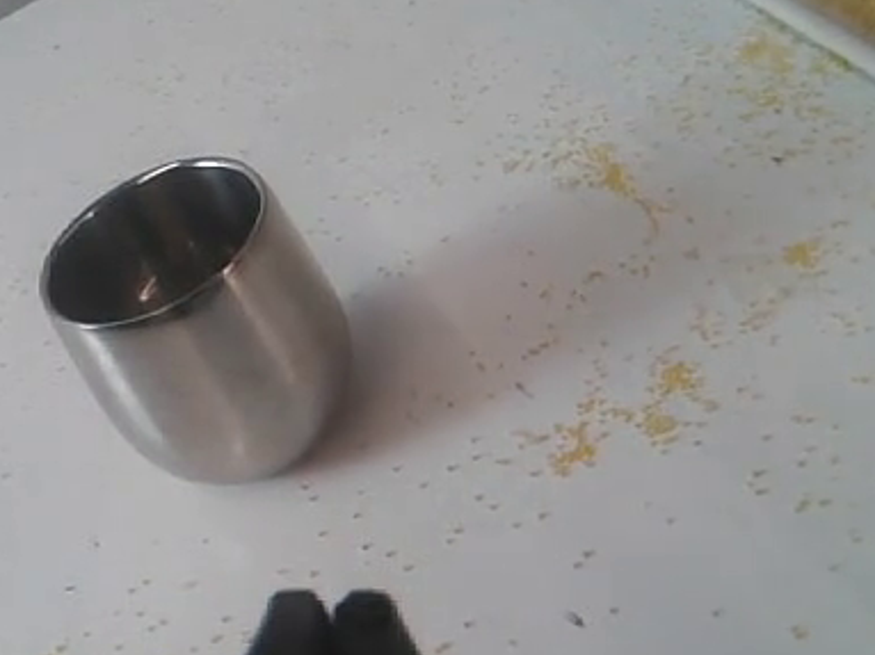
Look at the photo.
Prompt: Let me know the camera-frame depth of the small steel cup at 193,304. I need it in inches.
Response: 10.9in

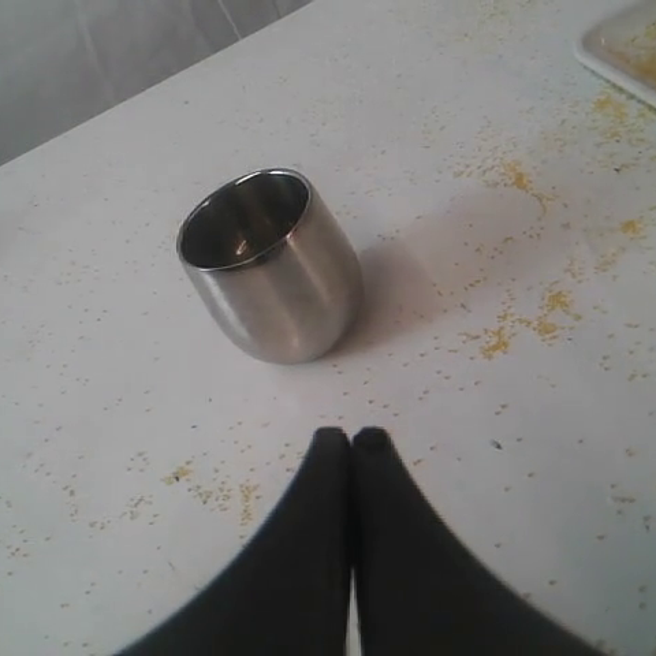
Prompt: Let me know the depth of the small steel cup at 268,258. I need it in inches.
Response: 10.9in

